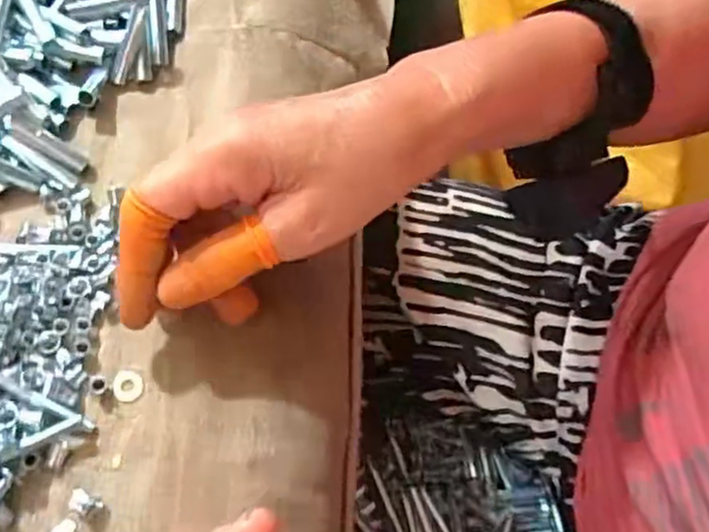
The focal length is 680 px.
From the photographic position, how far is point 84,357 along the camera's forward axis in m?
0.285

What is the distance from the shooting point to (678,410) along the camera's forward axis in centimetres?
34.1

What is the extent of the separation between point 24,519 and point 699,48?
14.35 inches

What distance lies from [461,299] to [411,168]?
20.3 cm

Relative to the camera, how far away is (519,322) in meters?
0.456

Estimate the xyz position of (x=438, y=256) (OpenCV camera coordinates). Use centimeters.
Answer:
(5.0, -0.8, 46.0)

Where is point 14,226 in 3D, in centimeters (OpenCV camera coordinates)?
(-17.1, -2.0, 31.7)

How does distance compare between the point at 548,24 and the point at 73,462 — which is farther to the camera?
the point at 548,24

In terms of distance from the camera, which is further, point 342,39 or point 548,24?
point 342,39

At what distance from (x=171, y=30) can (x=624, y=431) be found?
1.053 ft

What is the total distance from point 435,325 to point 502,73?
218mm

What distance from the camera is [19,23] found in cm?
35.1

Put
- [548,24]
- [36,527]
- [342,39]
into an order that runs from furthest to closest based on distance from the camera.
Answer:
[342,39] → [548,24] → [36,527]

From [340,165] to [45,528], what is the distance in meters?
0.179

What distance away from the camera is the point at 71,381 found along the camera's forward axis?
0.280 meters

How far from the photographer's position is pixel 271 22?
393 mm

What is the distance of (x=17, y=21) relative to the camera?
1.151 feet

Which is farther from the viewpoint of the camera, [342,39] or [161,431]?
[342,39]

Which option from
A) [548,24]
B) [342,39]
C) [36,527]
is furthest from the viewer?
[342,39]

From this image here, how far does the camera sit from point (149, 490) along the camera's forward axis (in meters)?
0.268

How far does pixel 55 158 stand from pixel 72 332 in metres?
0.094

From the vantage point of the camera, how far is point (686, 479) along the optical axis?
33.7 cm

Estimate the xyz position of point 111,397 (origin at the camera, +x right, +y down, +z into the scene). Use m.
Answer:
(-0.105, 0.056, 0.285)
